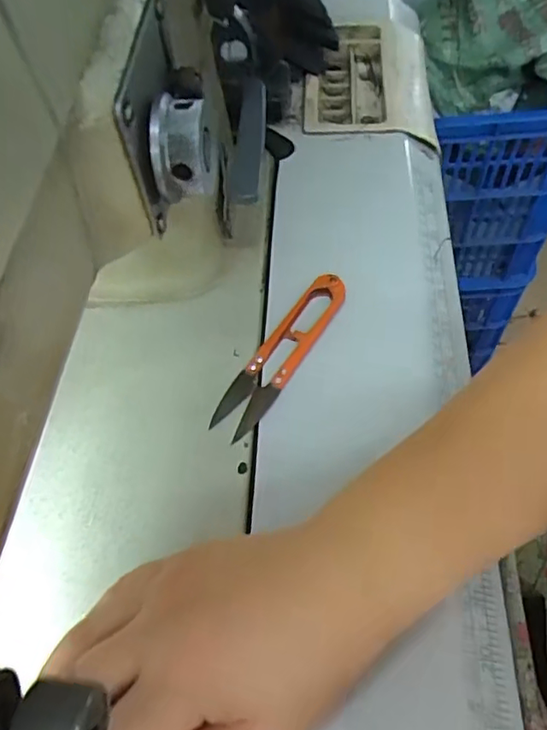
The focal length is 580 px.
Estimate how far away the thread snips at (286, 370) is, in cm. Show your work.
Opposite edges: (329, 273), (211, 428)
True span ≈ 11.1 cm
Span in pixels = √((329 − 211)² + (428 − 273)²) = 195 px
Depth = focal length × true span ÷ span in pixels = 580 × 11.1 ÷ 195 = 33.0 cm
